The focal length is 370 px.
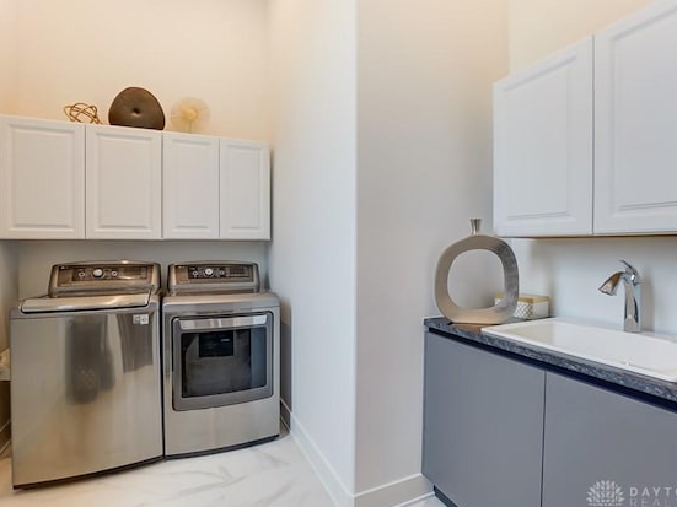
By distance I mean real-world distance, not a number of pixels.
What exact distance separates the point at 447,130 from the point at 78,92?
2580mm

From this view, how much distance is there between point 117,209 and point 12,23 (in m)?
1.39

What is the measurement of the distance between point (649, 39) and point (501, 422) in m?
1.37

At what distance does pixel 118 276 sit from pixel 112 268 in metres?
0.07

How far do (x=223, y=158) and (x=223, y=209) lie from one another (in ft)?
1.19

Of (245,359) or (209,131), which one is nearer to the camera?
(245,359)

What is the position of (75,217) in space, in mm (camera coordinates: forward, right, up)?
(2267, -1648, 223)

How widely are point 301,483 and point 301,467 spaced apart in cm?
14

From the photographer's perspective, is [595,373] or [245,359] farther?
[245,359]

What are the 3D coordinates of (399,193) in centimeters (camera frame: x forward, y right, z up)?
(166, 27, 27)

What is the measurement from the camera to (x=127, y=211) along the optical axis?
2.39 meters

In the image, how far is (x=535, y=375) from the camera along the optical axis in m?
1.25

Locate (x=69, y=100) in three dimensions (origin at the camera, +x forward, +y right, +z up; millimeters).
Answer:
(2561, -1908, 1088)

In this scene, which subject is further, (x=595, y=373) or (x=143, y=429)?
(x=143, y=429)

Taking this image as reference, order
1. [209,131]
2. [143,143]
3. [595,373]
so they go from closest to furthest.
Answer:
[595,373], [143,143], [209,131]

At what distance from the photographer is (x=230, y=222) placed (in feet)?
8.78

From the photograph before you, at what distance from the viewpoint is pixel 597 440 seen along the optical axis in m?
1.08

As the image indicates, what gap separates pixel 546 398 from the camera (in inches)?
47.8

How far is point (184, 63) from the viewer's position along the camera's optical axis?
286cm

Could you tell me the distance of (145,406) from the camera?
78.3 inches

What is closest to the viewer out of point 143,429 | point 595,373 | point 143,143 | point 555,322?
point 595,373

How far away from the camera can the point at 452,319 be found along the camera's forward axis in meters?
1.67

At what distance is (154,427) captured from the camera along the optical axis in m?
2.01
